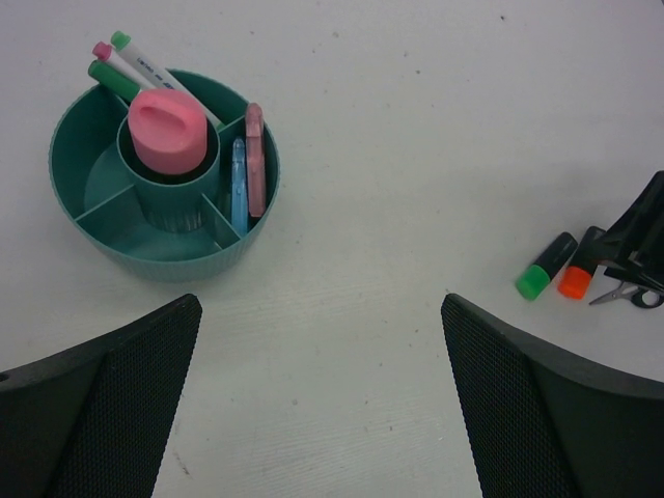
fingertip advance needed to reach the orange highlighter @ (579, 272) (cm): 19.9
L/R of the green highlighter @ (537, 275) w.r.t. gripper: right
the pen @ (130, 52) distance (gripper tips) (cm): 23.3
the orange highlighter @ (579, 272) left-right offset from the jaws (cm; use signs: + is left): -27.9
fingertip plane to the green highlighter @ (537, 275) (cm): 19.0
